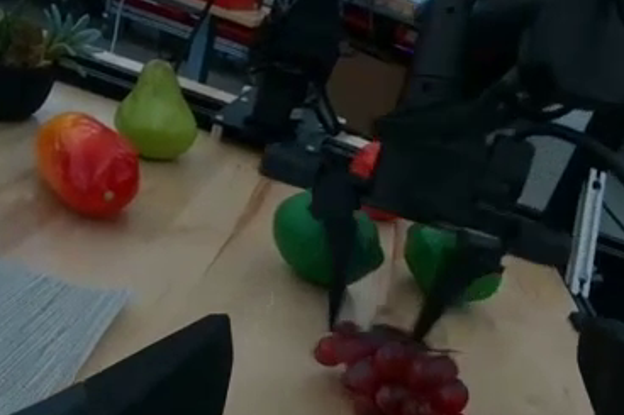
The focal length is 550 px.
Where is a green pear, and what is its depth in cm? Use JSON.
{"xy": [153, 117], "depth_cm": 50.2}
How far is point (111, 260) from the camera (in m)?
0.368
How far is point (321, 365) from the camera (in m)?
0.346
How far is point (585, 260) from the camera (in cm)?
60.0
